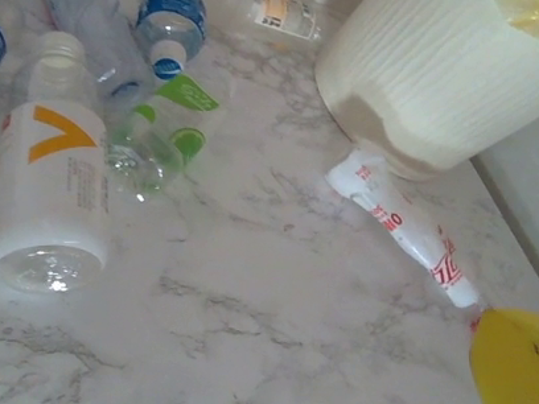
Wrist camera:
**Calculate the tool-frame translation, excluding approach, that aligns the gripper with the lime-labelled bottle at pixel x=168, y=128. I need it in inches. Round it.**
left: 1 inch; down: 3 inches

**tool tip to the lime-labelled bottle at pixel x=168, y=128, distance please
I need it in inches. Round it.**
approx 11 inches

